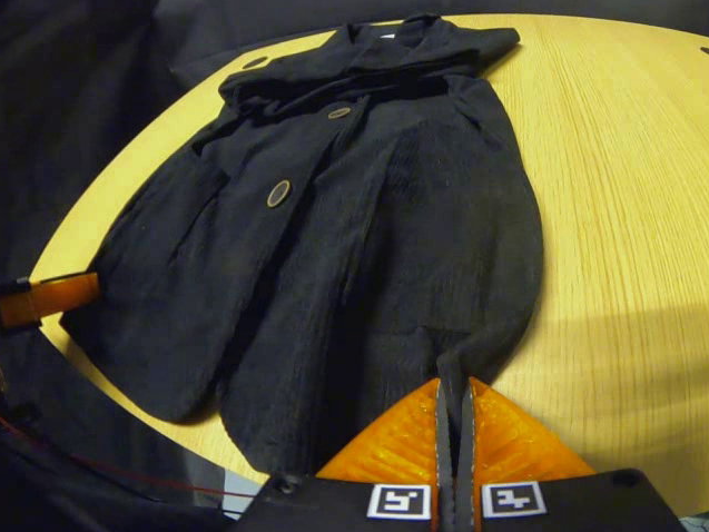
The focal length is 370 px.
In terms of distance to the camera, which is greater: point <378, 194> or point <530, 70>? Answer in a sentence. Comparing how far point <378, 194> and point <530, 70> are from the camera, the farther is point <530, 70>.
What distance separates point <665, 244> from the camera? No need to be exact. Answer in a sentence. Point <665, 244> has a depth from the camera of 6 in.
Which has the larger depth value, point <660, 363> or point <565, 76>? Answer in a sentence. Of the pair point <660, 363> and point <565, 76>, the one farther out is point <565, 76>.
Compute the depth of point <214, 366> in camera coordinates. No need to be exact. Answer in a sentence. The range from the camera to point <214, 366> is 7 in.
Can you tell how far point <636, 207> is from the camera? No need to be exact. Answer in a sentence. Point <636, 207> appears at a camera distance of 7 in.
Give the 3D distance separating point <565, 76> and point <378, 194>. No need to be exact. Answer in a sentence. The estimated distance from point <378, 194> to point <565, 76> is 11 in.
